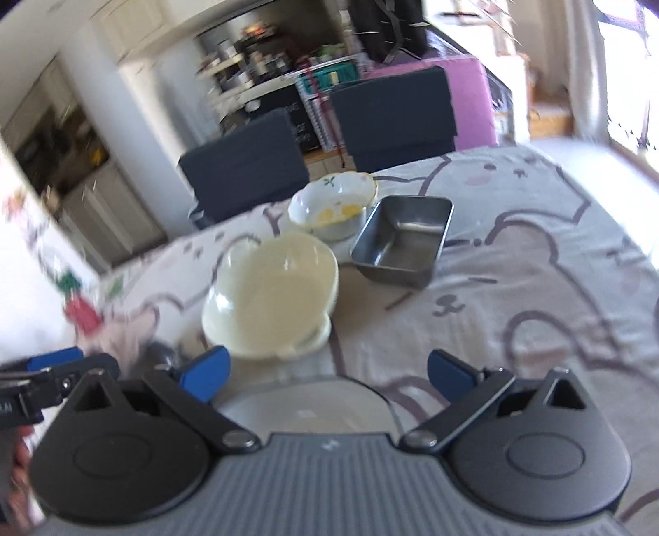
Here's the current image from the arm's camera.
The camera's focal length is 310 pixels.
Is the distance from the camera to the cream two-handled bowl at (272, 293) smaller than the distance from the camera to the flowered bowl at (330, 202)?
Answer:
Yep.
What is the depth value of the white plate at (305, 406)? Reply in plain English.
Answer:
In camera coordinates, the white plate at (305, 406) has a depth of 243 millimeters.
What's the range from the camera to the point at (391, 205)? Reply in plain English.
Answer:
The distance from the camera to the point at (391, 205) comes out to 412 millimeters.
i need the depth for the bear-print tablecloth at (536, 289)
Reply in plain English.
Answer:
The depth at the bear-print tablecloth at (536, 289) is 288 millimeters.
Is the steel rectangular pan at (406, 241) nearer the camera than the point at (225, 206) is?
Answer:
Yep.
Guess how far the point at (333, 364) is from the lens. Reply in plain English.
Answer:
Seen from the camera, the point at (333, 364) lies at a depth of 316 millimeters.
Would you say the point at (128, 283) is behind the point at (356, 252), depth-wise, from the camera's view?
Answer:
Yep.
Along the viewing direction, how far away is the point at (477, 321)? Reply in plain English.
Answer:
The z-distance from the camera to the point at (477, 321) is 291 millimeters.
